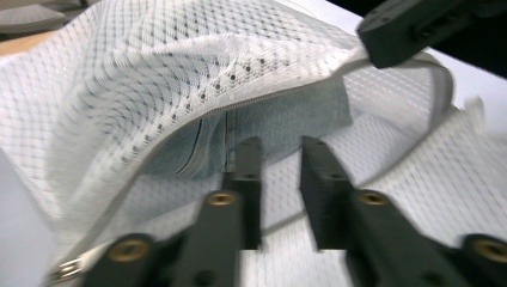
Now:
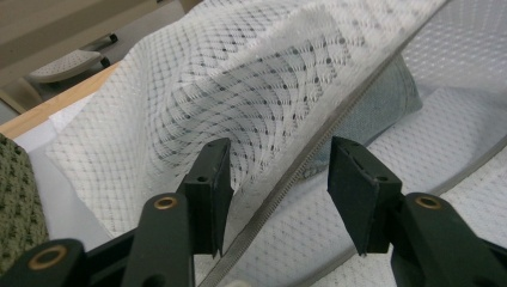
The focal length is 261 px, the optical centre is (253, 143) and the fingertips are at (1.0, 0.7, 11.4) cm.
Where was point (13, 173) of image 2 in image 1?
out of view
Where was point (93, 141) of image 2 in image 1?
[27, 91]
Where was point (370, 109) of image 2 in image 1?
[305, 115]
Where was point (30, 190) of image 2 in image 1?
out of view
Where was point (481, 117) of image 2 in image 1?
[395, 141]
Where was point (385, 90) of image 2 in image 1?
[321, 101]
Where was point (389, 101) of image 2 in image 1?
[323, 111]
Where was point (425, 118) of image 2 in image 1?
[352, 135]
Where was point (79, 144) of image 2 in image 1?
[9, 89]
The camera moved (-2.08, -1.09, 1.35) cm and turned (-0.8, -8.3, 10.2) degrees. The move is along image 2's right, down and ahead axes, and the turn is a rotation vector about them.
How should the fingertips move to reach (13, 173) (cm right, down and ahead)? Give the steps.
Same point in image 1: out of view, so can't triangulate
Depth ≈ 23.3 cm
Right of the camera ≈ -21.7 cm
Down from the camera ≈ 2.7 cm
From the fingertips = (right, down, depth) - fingertips = (-21.7, 2.7, 23.3) - (1.0, 0.7, 11.4) = (-22.7, 2.0, 11.9) cm
Between the fingers? no
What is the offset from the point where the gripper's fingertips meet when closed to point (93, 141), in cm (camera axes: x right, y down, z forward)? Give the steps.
Same point in image 1: (27, 91)
Lens distortion: small
Corrected for the turn = (27, 91) rotated by (0.8, 8.3, -10.2) degrees = (81, 126)
Disparity in y = 126 - 141 = -15 px
Pixels from centre = 126 - 143 = -17 px
Depth = (focal length × move down - pixels from centre × move ahead) / disparity = (261 × (-1.09) - (-17) × 1.35) / (-15) = (-284.49 - (-22.95)) / (-15) = -261.54 / (-15) = 17.4 cm
Right of the camera = (x - centre x) × depth / focal length = (93 - 253) × 17.4 / 261 = -10.7 cm
Down from the camera = (y - centre y) × depth / focal length = (141 - 143) × 17.4 / 261 = -0.1 cm
From the fingertips = (right, down, depth) - fingertips = (-10.7, -0.1, 17.4) - (1.0, 0.7, 11.4) = (-11.7, -0.8, 6.0) cm
Between the fingers? no
